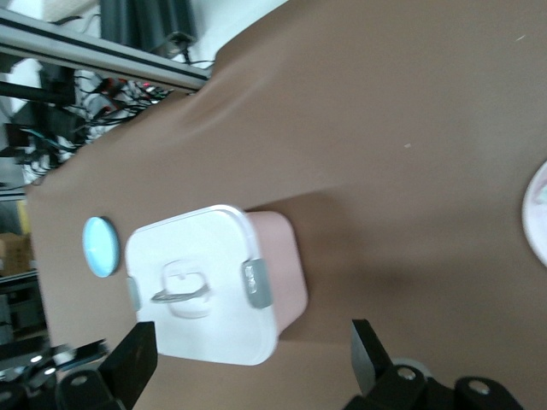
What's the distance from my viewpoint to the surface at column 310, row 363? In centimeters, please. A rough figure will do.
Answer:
It's about 59 cm away.
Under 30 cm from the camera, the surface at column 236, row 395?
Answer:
nope
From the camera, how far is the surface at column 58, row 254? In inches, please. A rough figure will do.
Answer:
It's 49 in away.
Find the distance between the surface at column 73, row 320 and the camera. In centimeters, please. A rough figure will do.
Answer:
121 cm, roughly.
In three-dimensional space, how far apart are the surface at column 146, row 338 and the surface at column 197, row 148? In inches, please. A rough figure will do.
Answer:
I'd say 24 in.
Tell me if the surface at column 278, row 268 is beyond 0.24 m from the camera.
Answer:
yep
